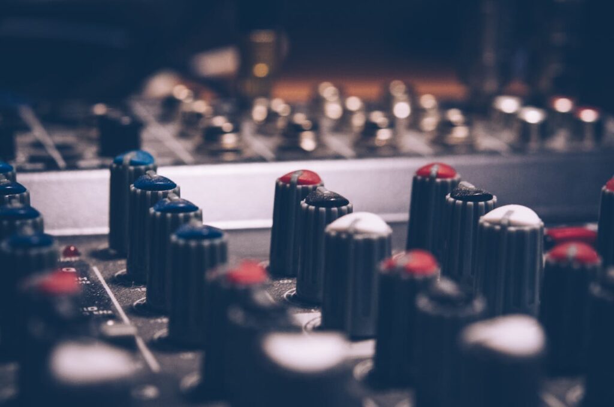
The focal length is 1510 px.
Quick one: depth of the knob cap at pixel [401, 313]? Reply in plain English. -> Looking through the camera, the knob cap at pixel [401, 313] is about 7.9 in away.
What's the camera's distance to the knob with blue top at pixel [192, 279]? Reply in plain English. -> The distance from the camera to the knob with blue top at pixel [192, 279] is 8.3 in.
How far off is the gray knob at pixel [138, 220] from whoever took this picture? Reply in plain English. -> From the lens, the gray knob at pixel [138, 220] is about 9.4 in away.
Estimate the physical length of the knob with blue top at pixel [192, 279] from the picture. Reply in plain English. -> The maximum extent of the knob with blue top at pixel [192, 279] is roughly 0.7 in.
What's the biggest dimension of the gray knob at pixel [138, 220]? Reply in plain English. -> At its longest, the gray knob at pixel [138, 220] measures roughly 0.7 in.
